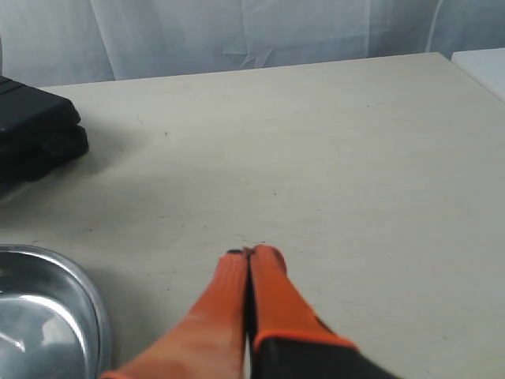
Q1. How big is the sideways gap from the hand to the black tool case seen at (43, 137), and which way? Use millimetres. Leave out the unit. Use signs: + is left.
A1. +226

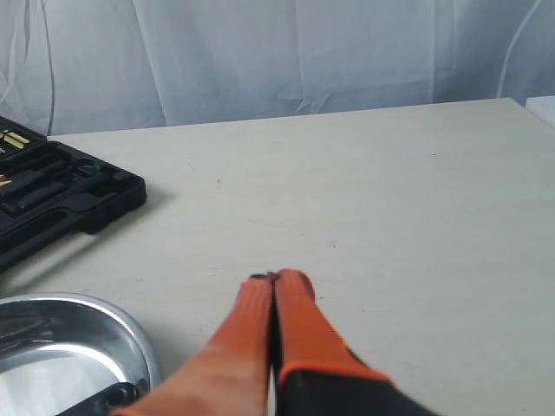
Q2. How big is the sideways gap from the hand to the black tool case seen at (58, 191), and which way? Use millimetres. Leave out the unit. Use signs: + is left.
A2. +240

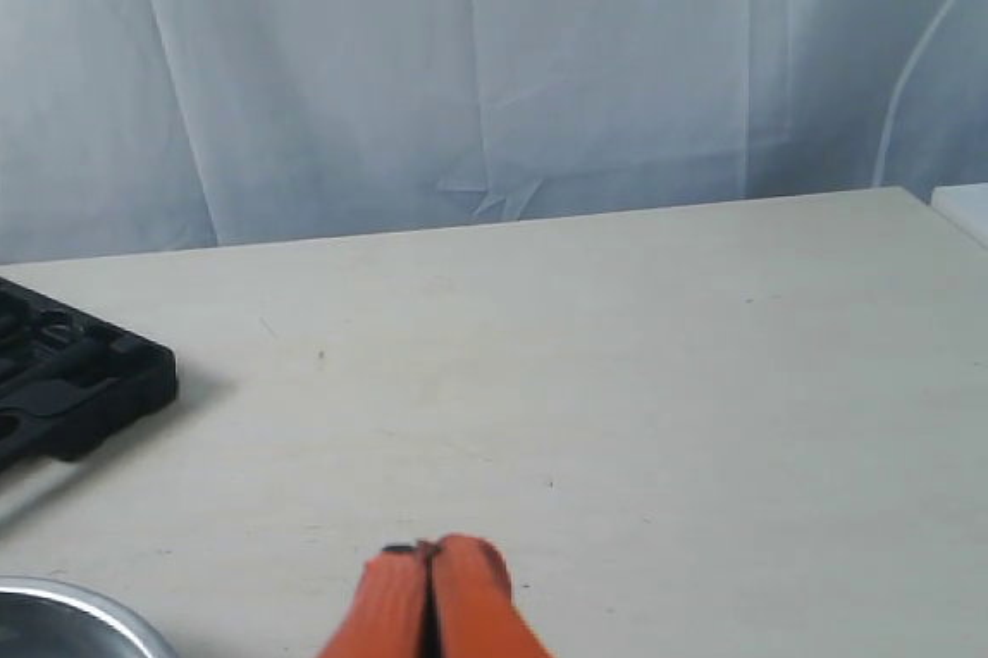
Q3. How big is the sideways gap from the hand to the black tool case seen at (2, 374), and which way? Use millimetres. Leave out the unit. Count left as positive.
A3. +240

